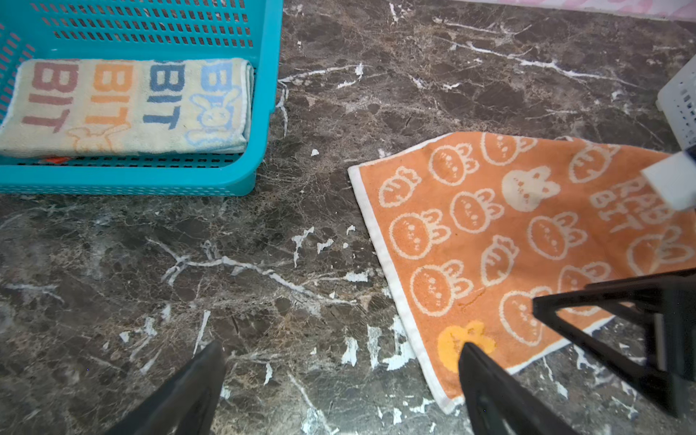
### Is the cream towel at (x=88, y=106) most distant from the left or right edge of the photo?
right

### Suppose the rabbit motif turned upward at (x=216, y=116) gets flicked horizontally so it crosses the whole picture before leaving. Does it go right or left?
right

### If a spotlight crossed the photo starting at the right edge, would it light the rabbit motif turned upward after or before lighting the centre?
after

